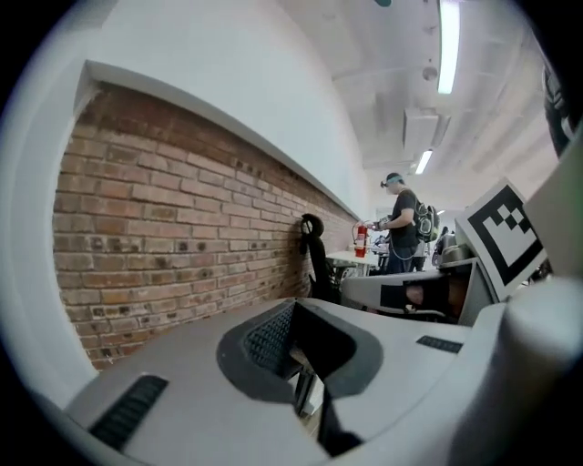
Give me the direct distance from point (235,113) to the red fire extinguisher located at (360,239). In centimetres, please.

It comes to 176.5 cm.

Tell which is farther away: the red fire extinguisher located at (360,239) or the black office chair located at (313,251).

The red fire extinguisher is further away.

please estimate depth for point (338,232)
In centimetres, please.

Maybe 204.9 cm.

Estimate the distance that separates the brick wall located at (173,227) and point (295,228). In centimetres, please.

I get 82.1 cm.

